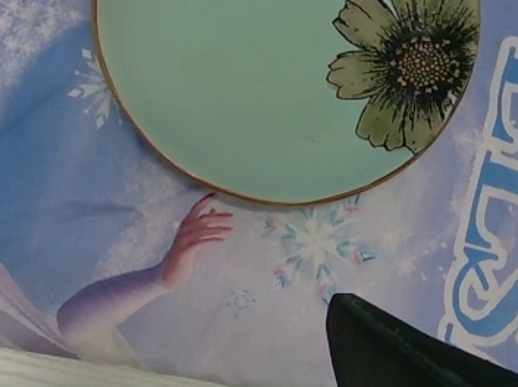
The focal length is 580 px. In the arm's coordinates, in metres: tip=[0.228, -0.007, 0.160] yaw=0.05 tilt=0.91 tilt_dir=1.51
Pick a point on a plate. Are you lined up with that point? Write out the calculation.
Plate: at (288, 22)
Where the gripper would land if it went straight down: (129, 274)
Error right in the image ~ 0.082 m
Error up in the image ~ 0.130 m
Image right, in the arm's axes = (cos(yaw), sin(yaw)) = (cos(0.05), sin(0.05)) = (0.999, 0.050)
Image up, in the arm's axes = (-sin(yaw), cos(yaw)) = (-0.050, 0.999)
Move = error right * image right + error up * image up = 0.082 * (0.999, 0.050) + 0.130 * (-0.050, 0.999) = (0.075, 0.134) m
Target = tip + move = (0.228, -0.007) + (0.075, 0.134) = (0.303, 0.127) m
Length of the move = sqrt(0.075**2 + 0.134**2) = 0.154 m
Lined up (within 0.02 m)? 0.154 >= 0.02, so no
